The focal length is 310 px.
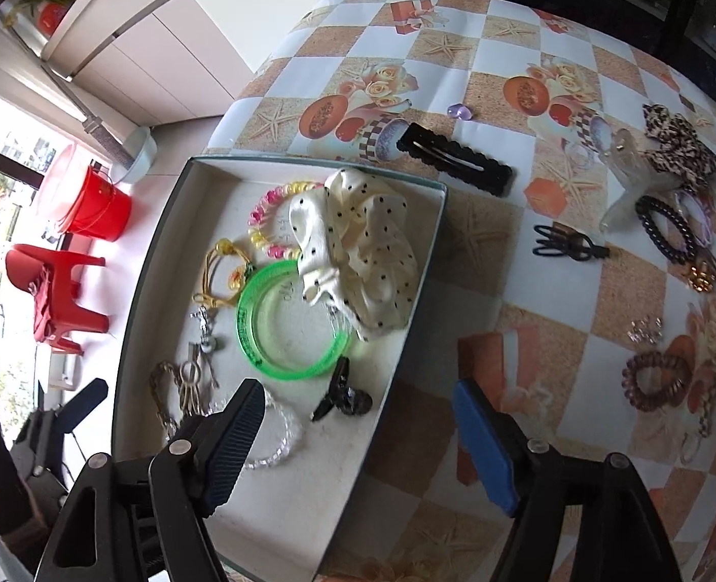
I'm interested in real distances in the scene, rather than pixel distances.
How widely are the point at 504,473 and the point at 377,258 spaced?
0.400 feet

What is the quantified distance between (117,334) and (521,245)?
1.437 metres

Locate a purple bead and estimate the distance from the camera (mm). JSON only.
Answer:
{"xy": [460, 111], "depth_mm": 206}

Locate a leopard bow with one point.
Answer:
(680, 144)

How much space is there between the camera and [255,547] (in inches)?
6.85

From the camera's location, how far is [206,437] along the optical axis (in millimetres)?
76

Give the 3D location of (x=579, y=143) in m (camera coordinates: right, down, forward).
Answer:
(0.171, -0.117, 0.177)

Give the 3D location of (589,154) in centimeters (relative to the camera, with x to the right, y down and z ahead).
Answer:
(17.7, -10.7, 17.3)

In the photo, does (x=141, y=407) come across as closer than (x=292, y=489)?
No

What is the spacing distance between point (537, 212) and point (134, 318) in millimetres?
312

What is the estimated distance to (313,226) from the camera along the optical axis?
0.485 feet

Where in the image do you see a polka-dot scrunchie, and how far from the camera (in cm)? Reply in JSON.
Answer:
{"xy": [360, 241], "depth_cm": 16.3}

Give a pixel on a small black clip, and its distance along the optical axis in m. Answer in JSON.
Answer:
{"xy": [569, 246], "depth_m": 0.165}

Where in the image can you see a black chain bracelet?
(668, 225)

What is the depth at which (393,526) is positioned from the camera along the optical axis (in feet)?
0.529

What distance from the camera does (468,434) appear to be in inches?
3.68

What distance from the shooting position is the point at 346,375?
0.180 meters

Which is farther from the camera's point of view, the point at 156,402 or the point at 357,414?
the point at 156,402

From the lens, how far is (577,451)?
140 millimetres

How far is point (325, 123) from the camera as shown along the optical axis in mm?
234

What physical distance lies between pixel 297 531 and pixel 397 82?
0.367 meters

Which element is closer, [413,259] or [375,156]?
[413,259]

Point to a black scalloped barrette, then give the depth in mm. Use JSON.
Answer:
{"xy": [455, 158], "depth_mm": 197}
